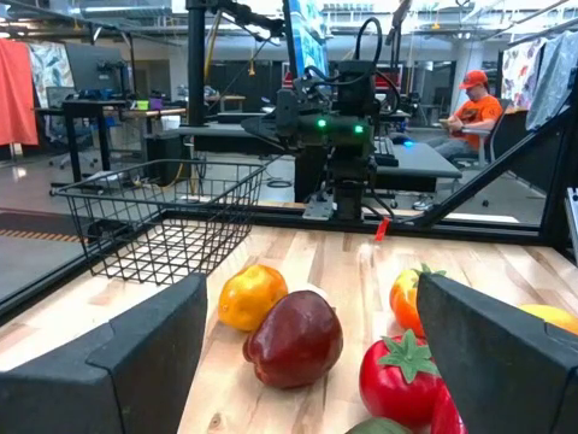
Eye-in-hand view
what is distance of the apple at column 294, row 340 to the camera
321 mm.
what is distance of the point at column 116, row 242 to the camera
624 mm.
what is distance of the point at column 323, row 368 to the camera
332 mm.
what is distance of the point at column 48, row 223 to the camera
3223 mm.
